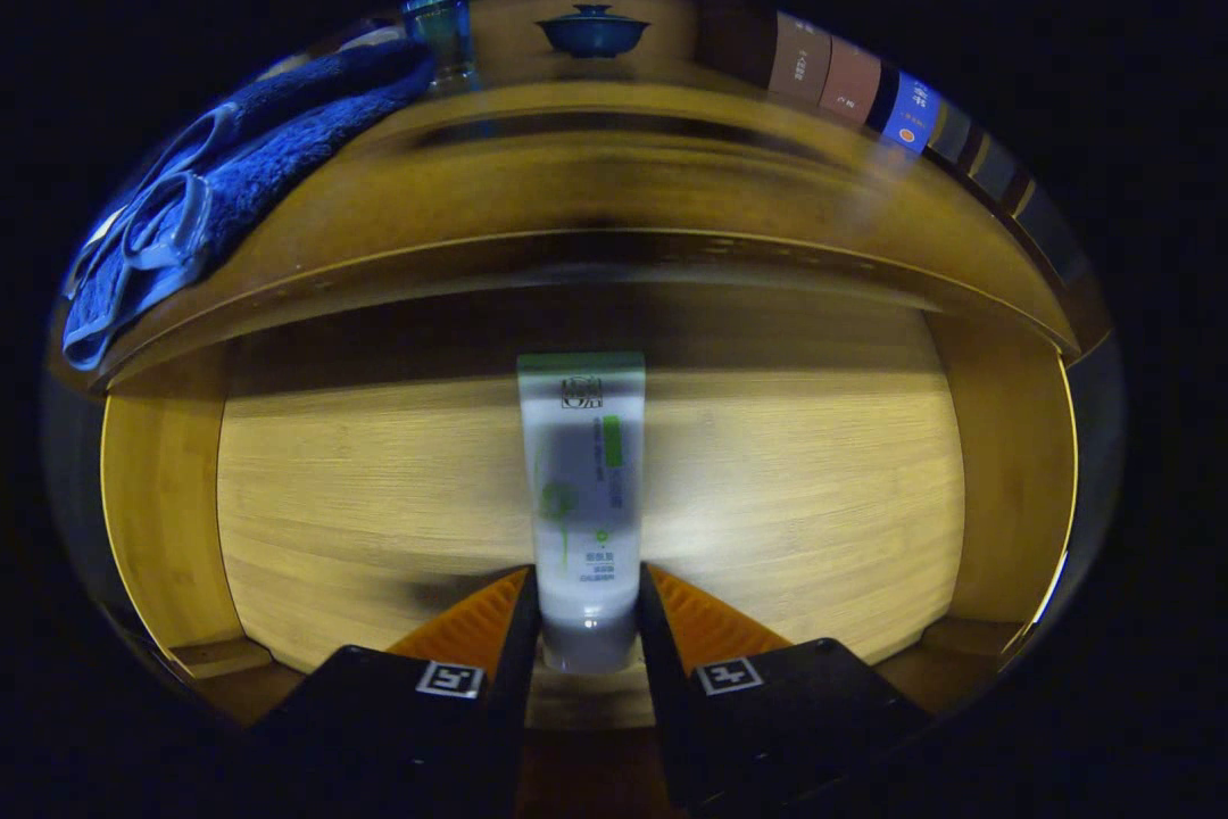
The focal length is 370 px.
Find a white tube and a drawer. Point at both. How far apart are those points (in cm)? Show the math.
White tube: at (582, 488), depth ~ 10.3 cm
Drawer: at (329, 502), depth ~ 12.2 cm
Gap in the image plane ~ 10.5 cm
Depth gap = 12.2 - 10.3 = 1.9 cm
Straight-line distance = sqrt(gap in the image plane**2 + depth gap**2) = sqrt(10.5**2 + 1.9**2) = 10.7 cm
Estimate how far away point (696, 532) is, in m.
0.121
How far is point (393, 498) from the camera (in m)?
0.123
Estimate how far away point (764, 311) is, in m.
0.127
